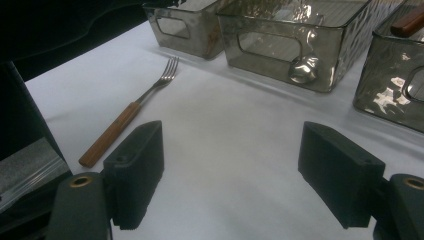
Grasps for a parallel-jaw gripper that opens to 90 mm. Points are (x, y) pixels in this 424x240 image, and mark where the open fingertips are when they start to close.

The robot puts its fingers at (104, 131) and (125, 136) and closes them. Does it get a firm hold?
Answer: Yes

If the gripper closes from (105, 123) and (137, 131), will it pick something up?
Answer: Yes

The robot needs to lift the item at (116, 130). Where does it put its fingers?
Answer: [[103, 127], [135, 131]]

